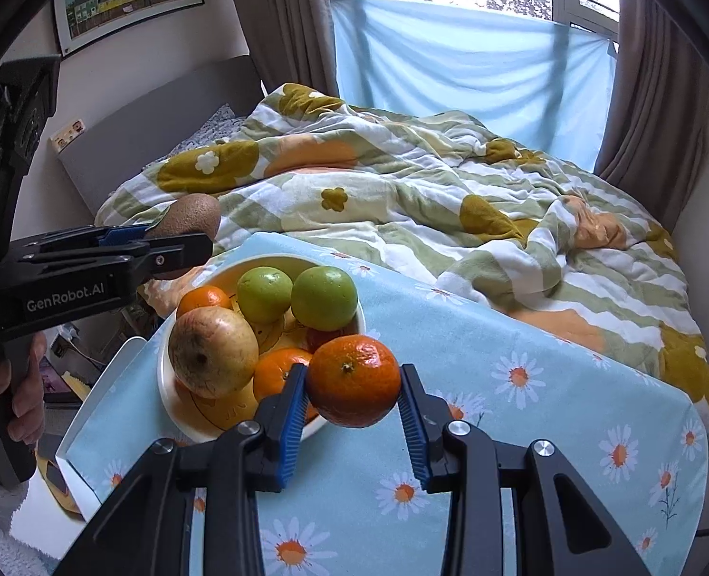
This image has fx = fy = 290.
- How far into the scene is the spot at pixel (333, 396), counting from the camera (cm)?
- 9.8 cm.
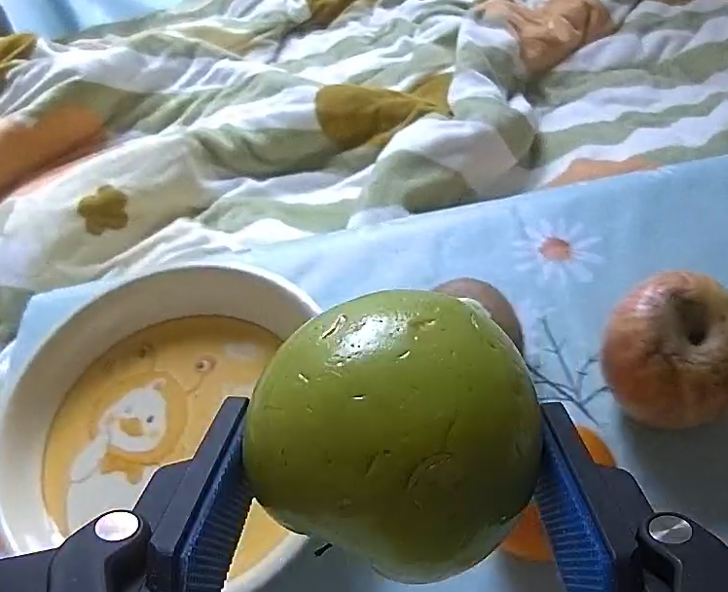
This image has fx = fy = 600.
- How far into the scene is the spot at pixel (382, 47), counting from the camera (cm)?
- 91.9 cm.
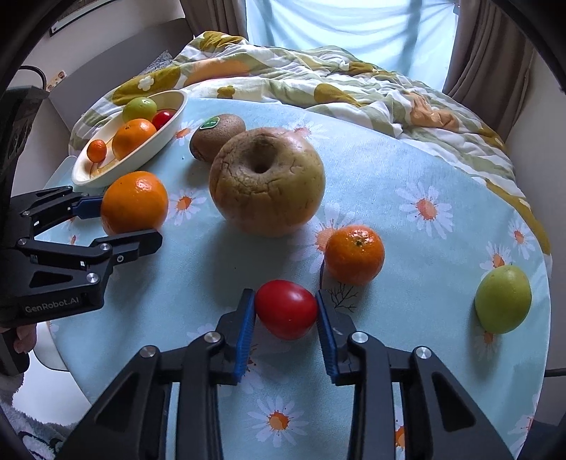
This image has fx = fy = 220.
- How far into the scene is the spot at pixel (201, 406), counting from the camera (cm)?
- 4.3 cm.
